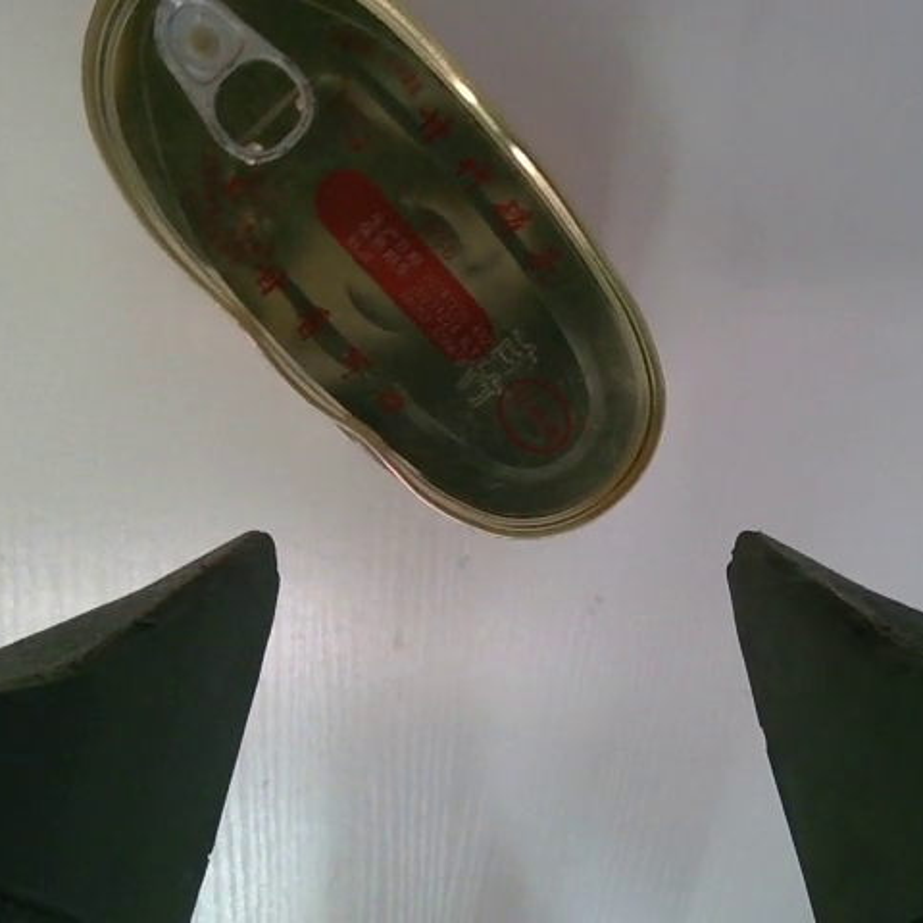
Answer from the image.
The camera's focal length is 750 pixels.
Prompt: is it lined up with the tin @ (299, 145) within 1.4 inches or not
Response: nope

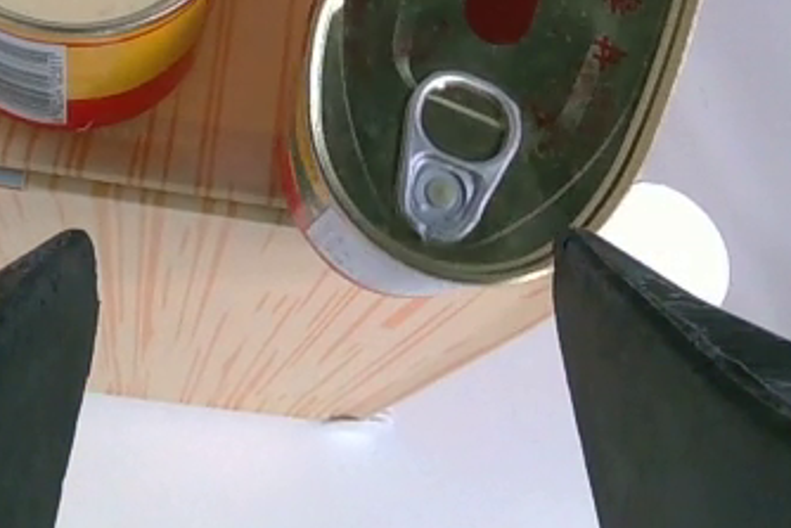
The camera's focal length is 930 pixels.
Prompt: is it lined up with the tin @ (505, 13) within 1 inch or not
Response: nope

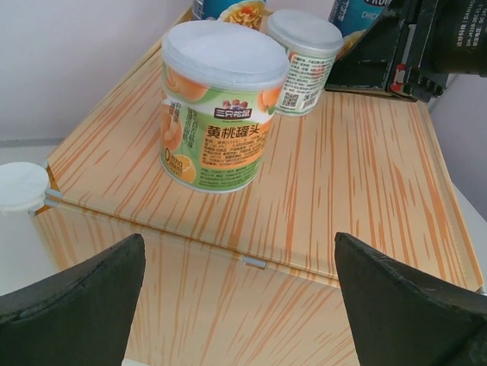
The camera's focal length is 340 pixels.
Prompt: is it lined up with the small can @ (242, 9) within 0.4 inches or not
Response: nope

